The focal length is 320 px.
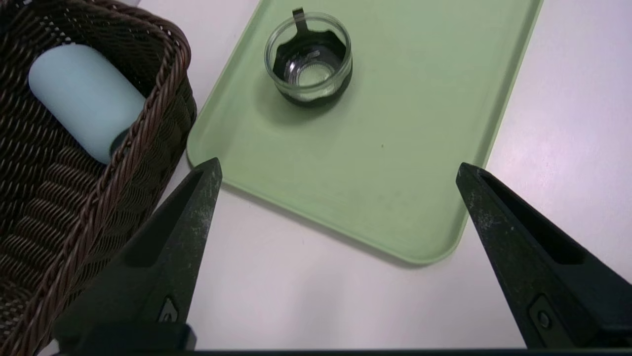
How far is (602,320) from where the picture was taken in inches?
2.43

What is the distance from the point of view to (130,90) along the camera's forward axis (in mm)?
284

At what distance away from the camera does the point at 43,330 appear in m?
0.208

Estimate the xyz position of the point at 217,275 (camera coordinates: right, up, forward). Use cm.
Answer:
(-9.0, -8.8, 29.4)

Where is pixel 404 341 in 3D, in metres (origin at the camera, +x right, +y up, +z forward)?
(0.071, -0.129, 0.253)

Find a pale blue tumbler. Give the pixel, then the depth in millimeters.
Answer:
(84, 101), 266 millimeters

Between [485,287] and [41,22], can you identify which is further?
[41,22]

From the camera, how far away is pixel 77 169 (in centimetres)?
33.2

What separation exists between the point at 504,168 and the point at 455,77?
96 millimetres

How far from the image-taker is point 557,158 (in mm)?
267

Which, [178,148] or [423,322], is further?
[178,148]

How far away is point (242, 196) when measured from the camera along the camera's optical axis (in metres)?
0.309

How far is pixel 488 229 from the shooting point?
0.334 feet

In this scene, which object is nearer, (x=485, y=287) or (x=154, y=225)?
(x=154, y=225)

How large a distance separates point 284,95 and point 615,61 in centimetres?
29.5

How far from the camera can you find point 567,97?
0.278 meters

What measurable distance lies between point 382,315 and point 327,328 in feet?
0.154

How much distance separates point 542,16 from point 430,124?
0.505 ft

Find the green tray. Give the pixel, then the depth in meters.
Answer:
[395,148], 0.292 meters

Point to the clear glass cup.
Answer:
(309, 59)
